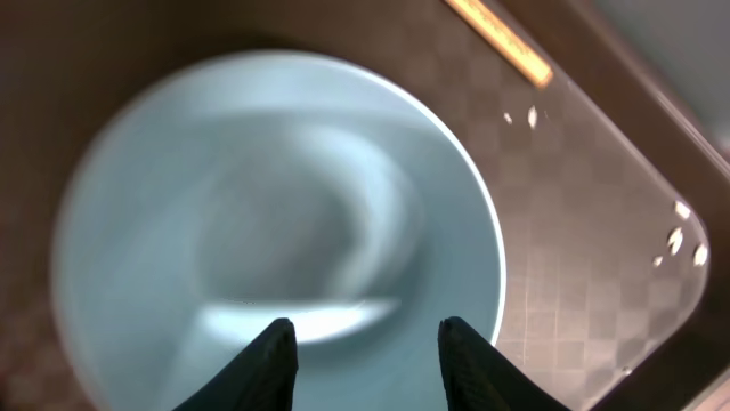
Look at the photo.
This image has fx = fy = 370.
Suppose a robot must pull the brown tray @ (597, 308), not push it, so it lines up with the image centre. Which side of the brown tray @ (597, 308) should the gripper hold, left or right?
=> left
Would swinging the camera right bring the brown tray @ (597, 308) closer to the middle of the image?
=> yes
